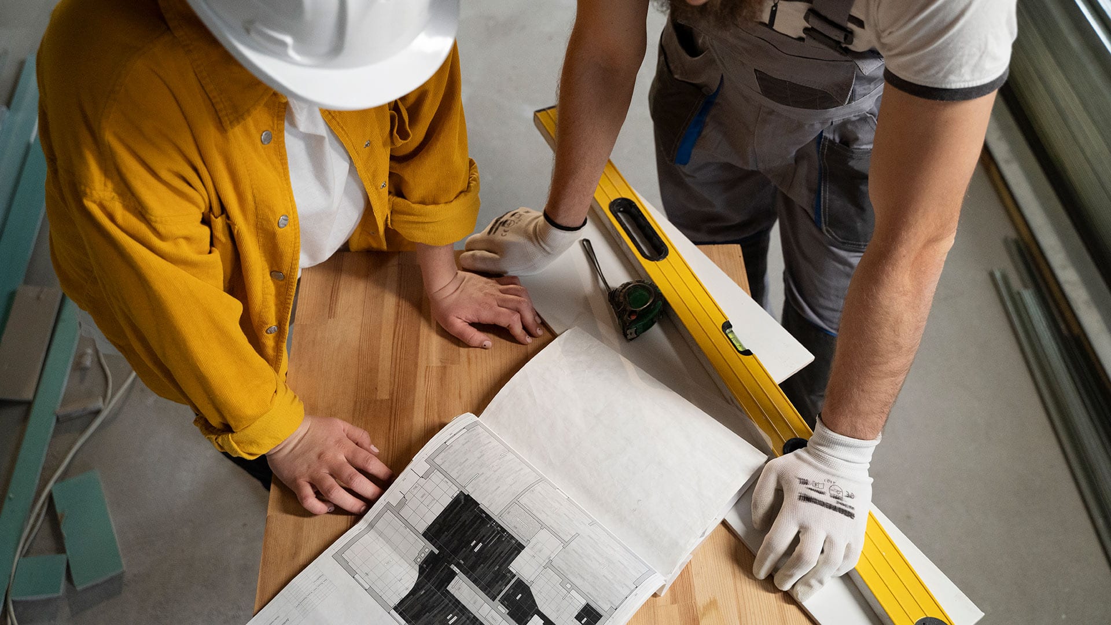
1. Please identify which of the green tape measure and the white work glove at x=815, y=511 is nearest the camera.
the white work glove
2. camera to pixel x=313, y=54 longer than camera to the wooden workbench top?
no
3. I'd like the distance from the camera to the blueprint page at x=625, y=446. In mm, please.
1109 mm
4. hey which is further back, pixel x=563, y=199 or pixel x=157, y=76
pixel x=563, y=199
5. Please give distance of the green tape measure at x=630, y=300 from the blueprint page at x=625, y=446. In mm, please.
204 mm
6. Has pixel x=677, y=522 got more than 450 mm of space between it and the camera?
yes
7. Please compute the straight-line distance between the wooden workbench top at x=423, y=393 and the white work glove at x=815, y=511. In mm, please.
471 mm
